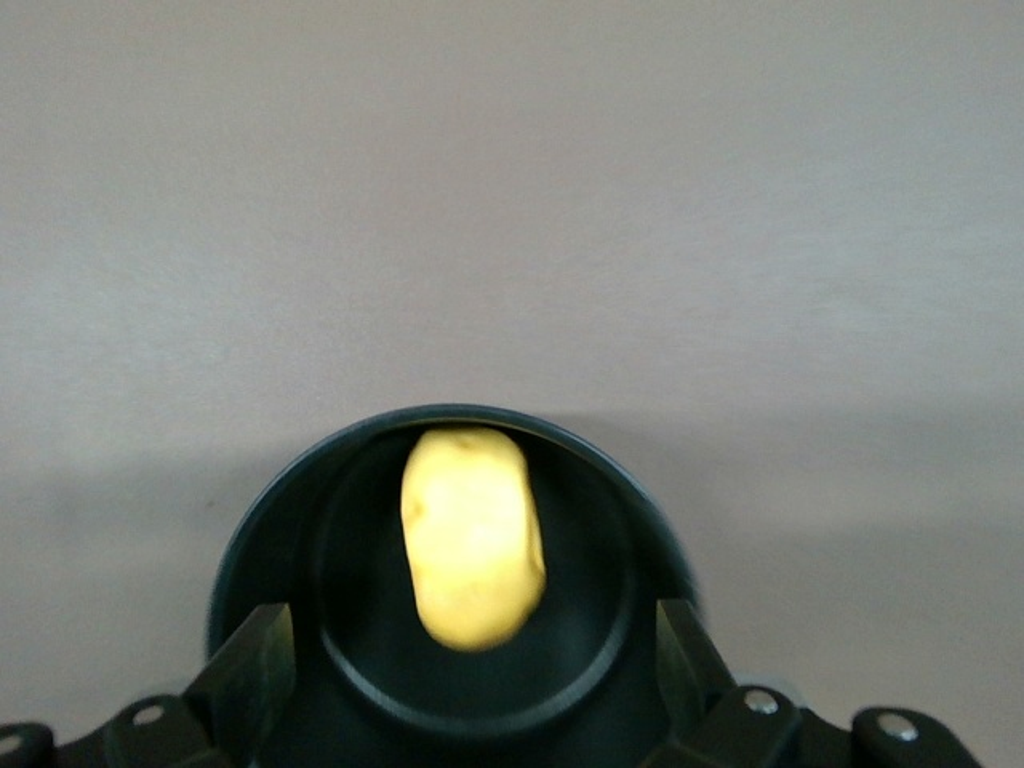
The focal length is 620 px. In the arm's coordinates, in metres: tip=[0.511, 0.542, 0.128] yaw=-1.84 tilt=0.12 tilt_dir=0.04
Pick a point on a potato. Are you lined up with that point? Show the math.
Potato: at (471, 528)
Going straight down, the gripper lands at: (493, 541)
Gap right in the image: about -0.009 m
Gap up in the image: about 0.006 m
Image right, in the arm's axes = (cos(yaw), sin(yaw)) = (cos(-1.84), sin(-1.84)) = (-0.266, -0.964)
Image up, in the arm's axes = (-sin(yaw), cos(yaw)) = (0.964, -0.266)
Move = gap right * image right + gap up * image up = -0.009 * (-0.266, -0.964) + 0.006 * (0.964, -0.266) = (0.008, 0.007) m
Goal = tip + move = (0.511, 0.542) + (0.008, 0.007) = (0.519, 0.549) m
Distance to move = sqrt(0.008^2 + 0.007^2) = 0.011 m
Lined up (within 0.02 m)? 0.011 < 0.02, so yes
